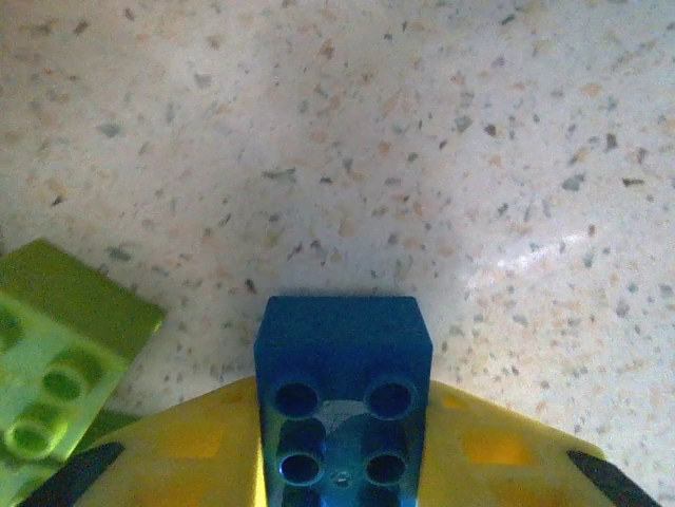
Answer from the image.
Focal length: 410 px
| the spot at [18, 37] depth estimate | 0.074m |
| the blue lego at [343, 363] camera distance | 0.074m |
| measured depth of the lime brick at [59, 349] | 0.076m |
| the spot at [122, 39] depth value | 0.074m |
| the spot at [363, 480] depth estimate | 0.084m |
| the blue lego at [343, 363] → the spot at [386, 224] length | 0.030m |
| depth at the spot at [468, 168] | 0.082m |
